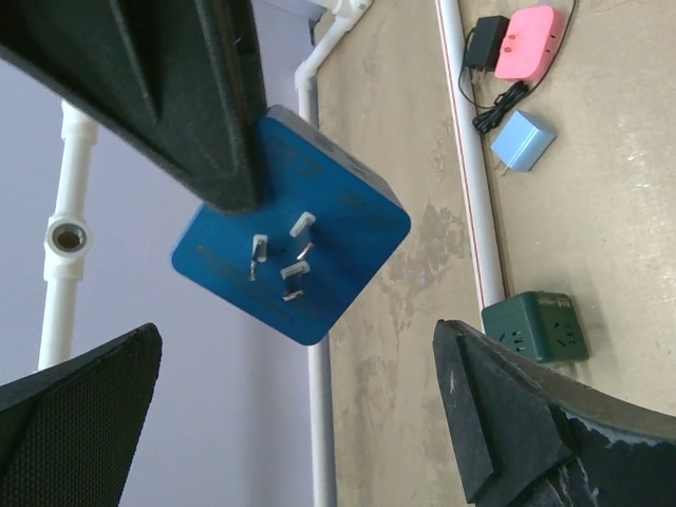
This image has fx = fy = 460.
Can you tell if the spot at column 387, row 130 is closer to the camera than the spot at column 436, row 133?
Answer:
Nope.
Range to the spot at column 348, row 280?
Answer:
0.147 m.
how far past the spot at column 510, row 128 is the spot at column 339, row 97, depth-wise
Answer:
0.366 m.
